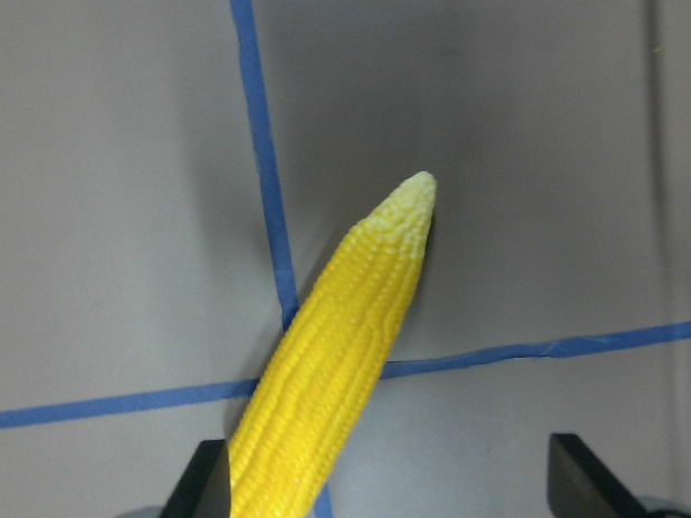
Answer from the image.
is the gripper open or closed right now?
it's open

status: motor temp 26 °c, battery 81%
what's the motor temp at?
26 °c

How far from the camera would you say the corn at column 329, row 371 is in mm? Number only.
246

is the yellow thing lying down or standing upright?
it's lying down flat on the surface.

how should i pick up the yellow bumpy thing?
grip it across its narrow sides, gently

